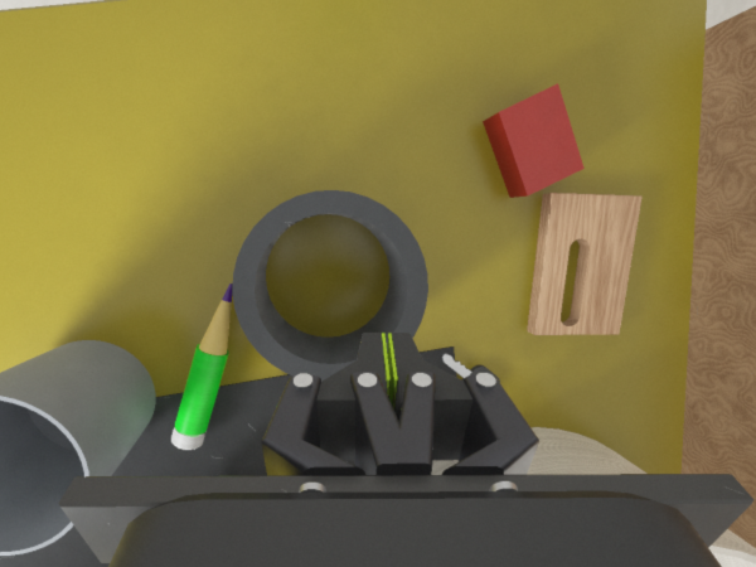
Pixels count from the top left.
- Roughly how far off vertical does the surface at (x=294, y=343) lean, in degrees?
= 0
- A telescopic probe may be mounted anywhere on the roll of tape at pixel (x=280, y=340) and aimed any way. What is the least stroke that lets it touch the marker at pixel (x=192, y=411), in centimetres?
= 0.7
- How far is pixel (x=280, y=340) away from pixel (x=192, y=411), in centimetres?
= 7.6
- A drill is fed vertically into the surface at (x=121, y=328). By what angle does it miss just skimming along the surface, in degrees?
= 90
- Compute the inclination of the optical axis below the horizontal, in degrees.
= 77
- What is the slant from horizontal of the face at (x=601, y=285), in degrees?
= 0
